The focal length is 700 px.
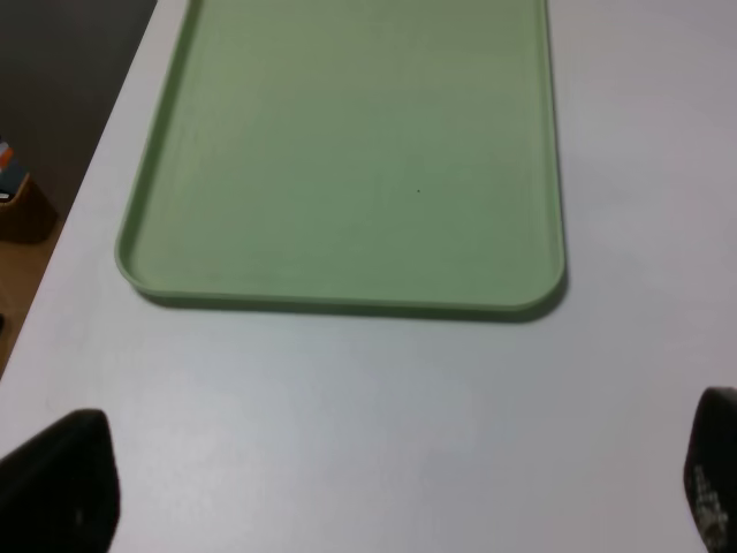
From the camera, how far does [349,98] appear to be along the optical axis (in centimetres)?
47.5

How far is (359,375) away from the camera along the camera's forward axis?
37.1 cm

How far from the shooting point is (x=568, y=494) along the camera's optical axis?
337 mm

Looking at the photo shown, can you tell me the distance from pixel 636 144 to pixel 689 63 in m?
0.087

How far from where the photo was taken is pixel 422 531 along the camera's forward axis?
1.079 ft

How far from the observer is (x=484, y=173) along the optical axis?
1.437 feet

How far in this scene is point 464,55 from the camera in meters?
0.494

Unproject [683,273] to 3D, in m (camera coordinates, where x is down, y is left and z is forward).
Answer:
(0.001, -0.178, 0.399)

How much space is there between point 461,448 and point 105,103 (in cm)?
72.5

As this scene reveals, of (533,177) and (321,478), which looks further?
(533,177)

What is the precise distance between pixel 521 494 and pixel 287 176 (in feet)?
0.762

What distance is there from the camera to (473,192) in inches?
16.93

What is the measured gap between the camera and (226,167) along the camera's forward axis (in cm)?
44.7

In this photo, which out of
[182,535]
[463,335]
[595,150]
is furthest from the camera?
[595,150]

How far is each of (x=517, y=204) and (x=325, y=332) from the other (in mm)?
142

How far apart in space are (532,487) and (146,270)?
24.2cm

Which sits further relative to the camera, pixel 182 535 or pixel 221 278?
pixel 221 278

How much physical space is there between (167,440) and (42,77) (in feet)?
2.240

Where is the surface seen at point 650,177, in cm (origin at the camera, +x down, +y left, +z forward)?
(-5.8, -17.4, 43.4)

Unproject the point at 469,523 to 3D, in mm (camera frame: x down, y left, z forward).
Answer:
(118, -48, 330)

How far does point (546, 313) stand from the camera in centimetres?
38.7

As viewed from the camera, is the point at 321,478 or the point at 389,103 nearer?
the point at 321,478

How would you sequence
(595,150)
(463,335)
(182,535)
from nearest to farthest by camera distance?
1. (182,535)
2. (463,335)
3. (595,150)
